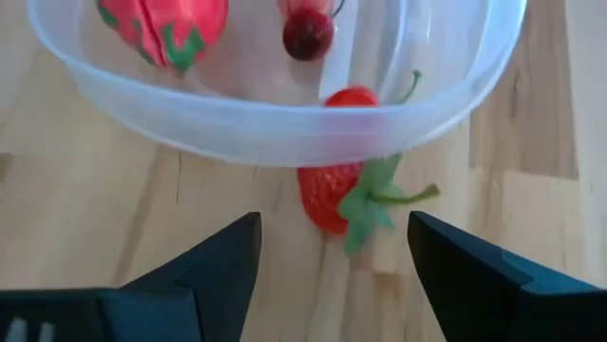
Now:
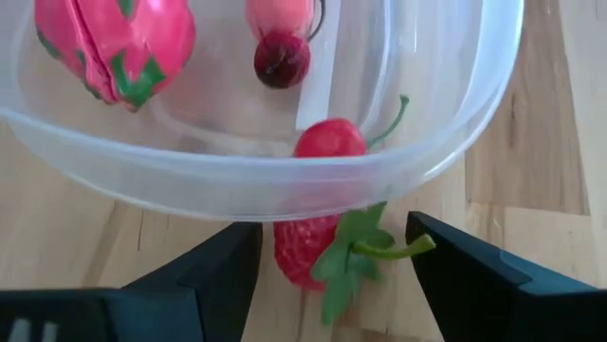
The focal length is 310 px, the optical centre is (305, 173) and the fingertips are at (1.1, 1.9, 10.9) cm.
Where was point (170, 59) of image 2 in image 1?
[209, 30]
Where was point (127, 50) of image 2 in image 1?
[175, 21]
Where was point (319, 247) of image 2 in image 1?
[343, 192]
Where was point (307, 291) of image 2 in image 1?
[328, 234]
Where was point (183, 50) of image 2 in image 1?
[220, 22]
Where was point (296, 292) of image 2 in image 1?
[317, 237]
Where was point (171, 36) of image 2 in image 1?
[210, 8]
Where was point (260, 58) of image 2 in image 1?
[289, 33]
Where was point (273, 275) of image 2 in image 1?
[298, 220]
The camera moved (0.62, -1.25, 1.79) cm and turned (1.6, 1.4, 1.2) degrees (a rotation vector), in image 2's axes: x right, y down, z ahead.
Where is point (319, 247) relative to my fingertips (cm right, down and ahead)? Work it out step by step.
In image 1: (343, 192)
Lens distortion: small
Corrected for the turn = (343, 192) rotated by (-1.6, -1.4, -1.2) degrees = (336, 200)
Disparity in y = 200 - 247 = -47 px
Pixels from centre = 200 - 173 = 27 px
Depth = (focal length * move down - pixels from centre * move ahead) / disparity = (310 * (-1.25) - 27 * 1.79) / (-47) = (-387.5 - 48.33) / (-47) = -435.83 / (-47) = 9.3 cm
Right of the camera = (x - centre x) * depth / focal length = (319 - 305) * 9.3 / 310 = 0.4 cm
Down from the camera = (y - centre y) * depth / focal length = (247 - 173) * 9.3 / 310 = 2.2 cm
From the fingertips = (right, down, depth) - fingertips = (0.4, 2.2, 9.3) - (1.1, 1.9, 10.9) = (-0.7, 0.3, -1.6) cm
Between the fingers? yes
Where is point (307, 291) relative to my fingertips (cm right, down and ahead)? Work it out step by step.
In image 1: (328, 234)
Lens distortion: small
Corrected for the turn = (328, 234) rotated by (-1.6, -1.4, -1.2) degrees = (322, 243)
Disparity in y = 243 - 291 = -48 px
Pixels from centre = 243 - 173 = 70 px
Depth = (focal length * move down - pixels from centre * move ahead) / disparity = (310 * (-1.25) - 70 * 1.79) / (-48) = (-387.5 - 125.3) / (-48) = -512.8 / (-48) = 10.7 cm
Right of the camera = (x - centre x) * depth / focal length = (307 - 305) * 10.7 / 310 = 0.1 cm
Down from the camera = (y - centre y) * depth / focal length = (291 - 173) * 10.7 / 310 = 4.1 cm
From the fingertips = (right, down, depth) - fingertips = (0.1, 4.1, 10.7) - (1.1, 1.9, 10.9) = (-1.0, 2.2, -0.2) cm
Between the fingers? no
